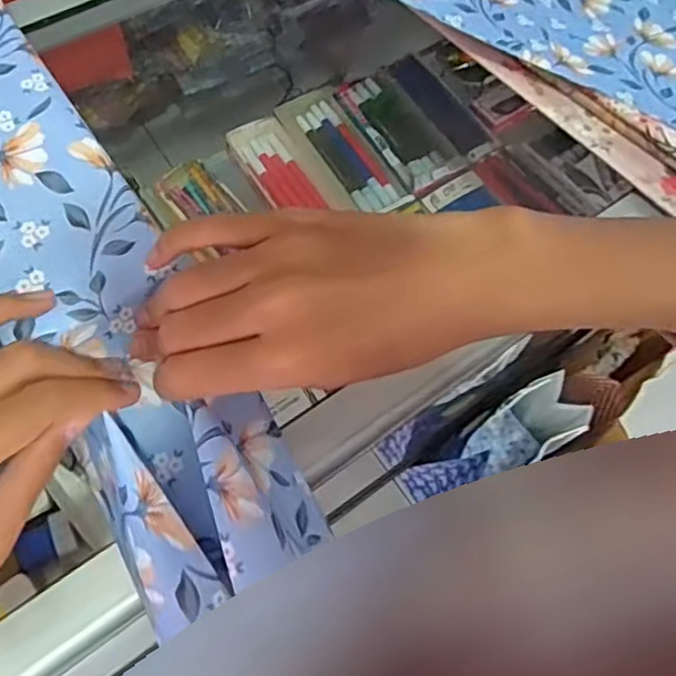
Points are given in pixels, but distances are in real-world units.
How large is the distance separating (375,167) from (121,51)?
0.68m

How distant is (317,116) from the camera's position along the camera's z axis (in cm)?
67.6

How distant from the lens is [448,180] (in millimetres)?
635

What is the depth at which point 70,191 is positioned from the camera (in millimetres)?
271

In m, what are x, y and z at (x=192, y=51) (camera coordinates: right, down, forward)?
(-0.311, -0.615, 1.290)

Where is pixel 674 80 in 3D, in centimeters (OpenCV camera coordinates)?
(21.9, -17.5, 44.3)

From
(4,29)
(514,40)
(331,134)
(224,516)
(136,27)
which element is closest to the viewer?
(224,516)

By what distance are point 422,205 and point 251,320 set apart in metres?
0.44

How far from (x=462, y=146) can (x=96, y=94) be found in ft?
2.42

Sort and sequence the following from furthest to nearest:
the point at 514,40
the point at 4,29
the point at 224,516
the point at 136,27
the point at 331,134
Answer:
the point at 136,27
the point at 331,134
the point at 514,40
the point at 4,29
the point at 224,516

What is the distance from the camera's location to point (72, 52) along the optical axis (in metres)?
1.02

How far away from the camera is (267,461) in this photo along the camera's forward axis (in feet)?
0.96

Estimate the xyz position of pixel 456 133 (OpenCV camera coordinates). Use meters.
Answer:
(0.119, -0.217, 0.674)

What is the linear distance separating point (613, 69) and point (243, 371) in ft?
1.15

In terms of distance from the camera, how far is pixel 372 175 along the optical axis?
65.5 centimetres

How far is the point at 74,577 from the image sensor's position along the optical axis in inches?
13.24

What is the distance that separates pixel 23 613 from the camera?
0.32m

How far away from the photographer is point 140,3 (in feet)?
3.51

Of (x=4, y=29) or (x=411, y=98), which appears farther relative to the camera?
(x=411, y=98)

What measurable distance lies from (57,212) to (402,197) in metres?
0.42

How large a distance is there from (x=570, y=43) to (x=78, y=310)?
371mm

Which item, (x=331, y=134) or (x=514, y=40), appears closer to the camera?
(x=514, y=40)
